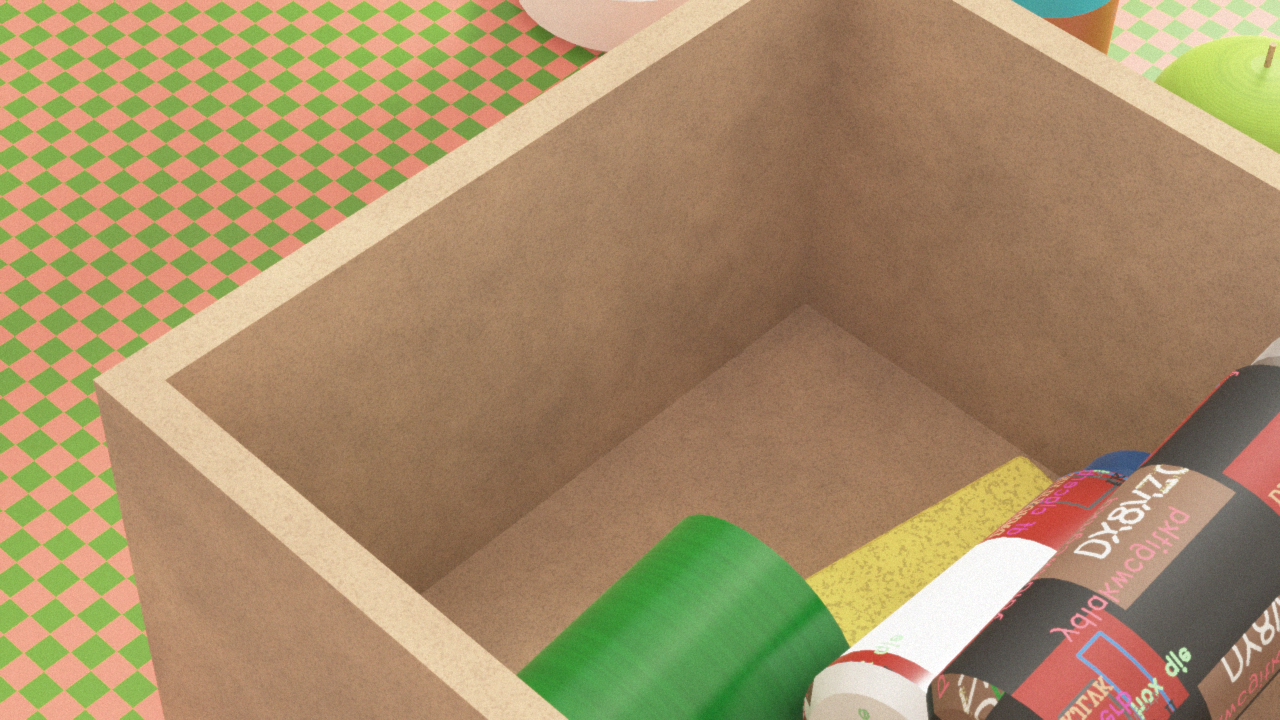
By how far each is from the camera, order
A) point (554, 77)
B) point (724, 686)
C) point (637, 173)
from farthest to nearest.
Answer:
point (554, 77), point (637, 173), point (724, 686)

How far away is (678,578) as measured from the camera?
664 millimetres

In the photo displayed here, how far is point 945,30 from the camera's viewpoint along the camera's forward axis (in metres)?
0.748

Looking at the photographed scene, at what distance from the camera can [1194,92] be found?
869 mm

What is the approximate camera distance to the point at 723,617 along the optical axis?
655 millimetres

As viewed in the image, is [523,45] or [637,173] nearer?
[637,173]

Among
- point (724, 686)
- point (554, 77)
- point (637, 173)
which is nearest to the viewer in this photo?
point (724, 686)

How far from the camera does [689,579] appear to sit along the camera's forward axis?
0.663m

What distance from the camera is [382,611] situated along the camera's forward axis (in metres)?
0.572

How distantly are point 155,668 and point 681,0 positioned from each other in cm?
38.1

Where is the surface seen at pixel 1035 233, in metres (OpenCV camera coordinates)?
(0.128, -0.041, 0.768)

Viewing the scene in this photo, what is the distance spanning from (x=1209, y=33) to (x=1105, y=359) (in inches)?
10.96

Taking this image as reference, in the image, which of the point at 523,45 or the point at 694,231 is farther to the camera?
the point at 523,45

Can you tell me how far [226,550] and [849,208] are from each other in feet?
0.982

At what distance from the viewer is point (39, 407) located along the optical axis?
84.0 centimetres

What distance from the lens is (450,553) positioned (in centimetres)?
78.4

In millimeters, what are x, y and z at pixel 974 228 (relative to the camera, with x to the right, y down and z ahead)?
(111, -44, 789)

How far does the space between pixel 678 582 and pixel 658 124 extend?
0.153 m

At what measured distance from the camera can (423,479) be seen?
74.5 centimetres

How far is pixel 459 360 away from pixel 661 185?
9.0 centimetres

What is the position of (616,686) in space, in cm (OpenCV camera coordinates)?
(-0.6, 8.8, 64.2)

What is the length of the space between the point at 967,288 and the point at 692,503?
11.9 cm

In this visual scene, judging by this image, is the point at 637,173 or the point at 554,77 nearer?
the point at 637,173
